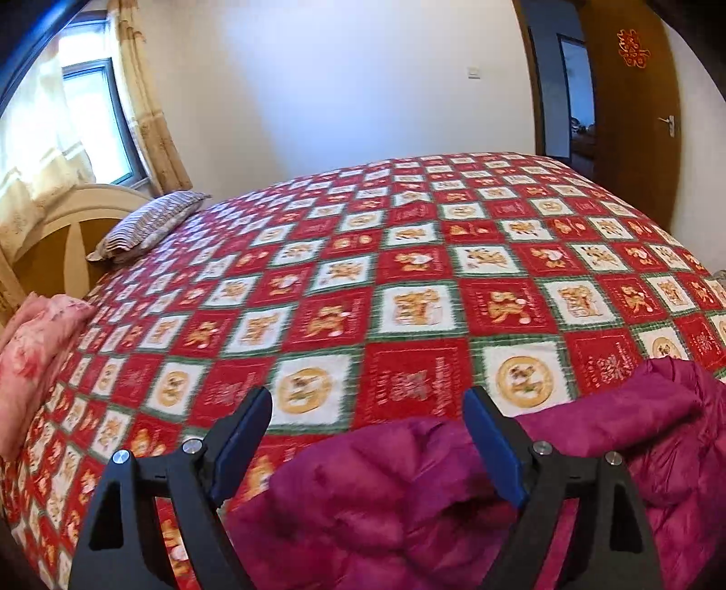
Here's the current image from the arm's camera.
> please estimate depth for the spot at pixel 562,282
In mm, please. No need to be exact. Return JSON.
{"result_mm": 278}
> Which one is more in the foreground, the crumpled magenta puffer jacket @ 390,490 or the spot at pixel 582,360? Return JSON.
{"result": "crumpled magenta puffer jacket @ 390,490"}
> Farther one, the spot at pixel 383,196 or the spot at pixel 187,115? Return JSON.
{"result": "spot at pixel 187,115"}
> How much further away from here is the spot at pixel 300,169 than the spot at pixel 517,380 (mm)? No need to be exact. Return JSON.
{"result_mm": 1569}
